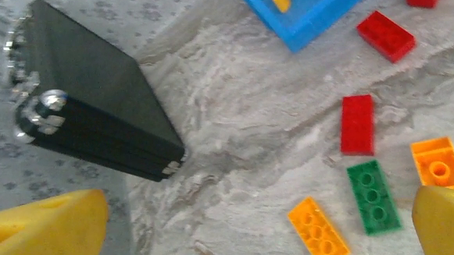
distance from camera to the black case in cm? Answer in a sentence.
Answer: The camera sees the black case at a depth of 32.0 cm.
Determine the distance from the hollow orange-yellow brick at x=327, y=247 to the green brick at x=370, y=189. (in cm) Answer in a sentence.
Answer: From the hollow orange-yellow brick at x=327, y=247 to the green brick at x=370, y=189 it is 6.9 cm.
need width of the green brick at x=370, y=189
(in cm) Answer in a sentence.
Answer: The estimated width of the green brick at x=370, y=189 is 3.1 cm.
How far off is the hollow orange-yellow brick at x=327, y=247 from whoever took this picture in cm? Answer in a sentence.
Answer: The estimated depth of the hollow orange-yellow brick at x=327, y=247 from the camera is 28.8 cm.
